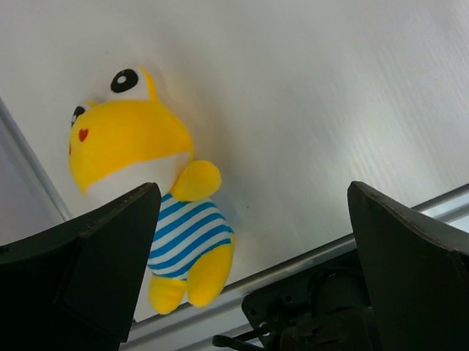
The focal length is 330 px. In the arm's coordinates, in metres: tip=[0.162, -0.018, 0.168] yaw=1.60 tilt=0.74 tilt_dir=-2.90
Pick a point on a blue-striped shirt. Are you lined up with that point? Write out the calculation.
Blue-striped shirt: pixel (192, 228)
Spot straight below the gripper: (287, 144)
Offset right in the picture ≈ -0.067 m
Offset up in the picture ≈ -0.058 m
Picture right, in the arm's axes = (cos(yaw), sin(yaw)) = (cos(1.60), sin(1.60)) = (-0.029, 1.000)
Picture up, in the arm's axes = (-sin(yaw), cos(yaw)) = (-1.000, -0.029)
Move = offset right × picture right + offset up × picture up = -0.067 × (-0.029, 1.000) + (-0.058) × (-1.000, -0.029) = (0.060, -0.065) m
Target = tip + move = (0.162, -0.018) + (0.060, -0.065) = (0.222, -0.083) m
Distance to move = √(0.060² + (-0.065)²) = 0.088 m
Lined up (within 0.02 m)? 0.088 ≥ 0.02, so no
